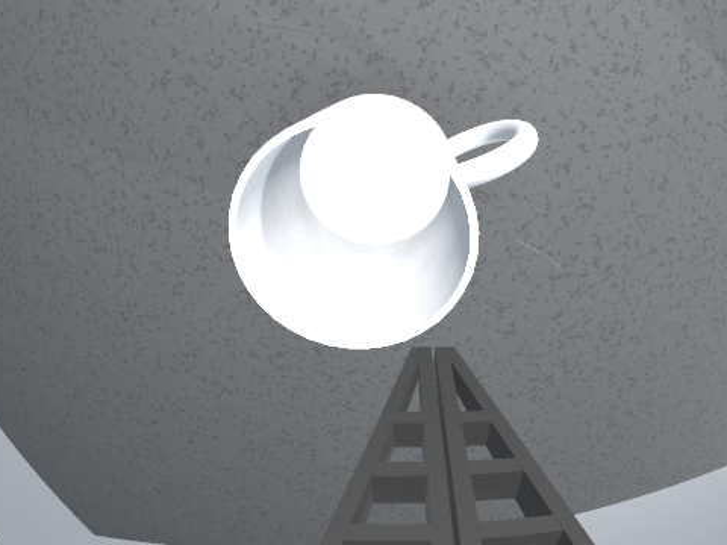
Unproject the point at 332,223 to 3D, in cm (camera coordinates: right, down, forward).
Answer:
(-1.8, -2.9, 26.5)

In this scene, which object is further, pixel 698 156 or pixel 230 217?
pixel 698 156

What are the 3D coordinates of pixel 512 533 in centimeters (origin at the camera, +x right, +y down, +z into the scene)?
(2.4, 4.3, 6.3)

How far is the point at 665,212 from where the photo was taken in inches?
9.49

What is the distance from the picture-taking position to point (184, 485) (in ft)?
1.345

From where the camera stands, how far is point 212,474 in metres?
0.393

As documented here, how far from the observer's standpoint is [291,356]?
31.7 cm

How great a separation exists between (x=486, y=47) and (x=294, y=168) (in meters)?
0.123

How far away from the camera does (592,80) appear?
0.215 metres

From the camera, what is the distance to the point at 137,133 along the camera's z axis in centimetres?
25.6

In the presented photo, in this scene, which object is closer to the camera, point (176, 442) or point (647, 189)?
point (647, 189)

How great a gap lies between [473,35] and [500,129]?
0.063 m

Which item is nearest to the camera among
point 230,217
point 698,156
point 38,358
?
point 230,217

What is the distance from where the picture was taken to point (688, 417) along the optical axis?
1.022 feet

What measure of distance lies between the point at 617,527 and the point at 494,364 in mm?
1934

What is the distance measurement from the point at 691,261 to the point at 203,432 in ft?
1.335

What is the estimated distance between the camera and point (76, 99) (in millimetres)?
248

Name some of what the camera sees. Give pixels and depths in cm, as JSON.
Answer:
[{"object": "mug", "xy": [365, 218], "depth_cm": 26.2}]
